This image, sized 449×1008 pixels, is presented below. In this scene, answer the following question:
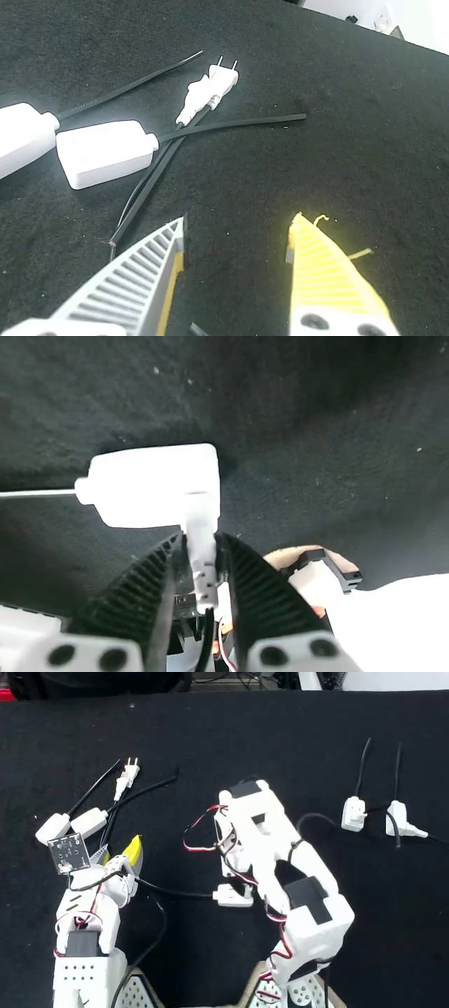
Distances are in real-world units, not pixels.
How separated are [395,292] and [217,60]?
221mm

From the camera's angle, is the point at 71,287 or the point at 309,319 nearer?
the point at 309,319

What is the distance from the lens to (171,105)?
0.797 ft

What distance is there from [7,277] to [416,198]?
0.911 ft

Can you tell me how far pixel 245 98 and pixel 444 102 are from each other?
0.228 meters

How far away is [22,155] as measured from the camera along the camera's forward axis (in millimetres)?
178

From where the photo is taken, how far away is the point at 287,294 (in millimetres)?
190

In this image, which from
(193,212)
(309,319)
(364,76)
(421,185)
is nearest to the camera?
(309,319)

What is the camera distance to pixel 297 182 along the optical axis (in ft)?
0.775

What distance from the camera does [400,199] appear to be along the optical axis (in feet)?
0.842

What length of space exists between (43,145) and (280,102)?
0.182 meters

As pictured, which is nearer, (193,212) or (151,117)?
(193,212)

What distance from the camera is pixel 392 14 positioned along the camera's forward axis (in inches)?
39.18

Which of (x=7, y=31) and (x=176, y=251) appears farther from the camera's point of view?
(x=7, y=31)

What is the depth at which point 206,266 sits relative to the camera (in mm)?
185

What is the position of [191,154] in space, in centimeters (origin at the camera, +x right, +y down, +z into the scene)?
(-2.3, -0.9, 22.4)

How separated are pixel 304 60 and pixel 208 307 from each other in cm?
24.8

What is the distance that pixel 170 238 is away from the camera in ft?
0.398

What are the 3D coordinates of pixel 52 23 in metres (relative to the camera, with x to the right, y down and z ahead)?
(-0.137, -0.115, 0.257)

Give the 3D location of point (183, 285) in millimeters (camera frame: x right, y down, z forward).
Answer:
(-22, 63, 177)

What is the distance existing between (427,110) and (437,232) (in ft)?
0.466

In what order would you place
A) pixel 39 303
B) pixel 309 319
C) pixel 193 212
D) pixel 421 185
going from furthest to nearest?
pixel 421 185, pixel 193 212, pixel 39 303, pixel 309 319

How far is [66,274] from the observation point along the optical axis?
16.3 centimetres
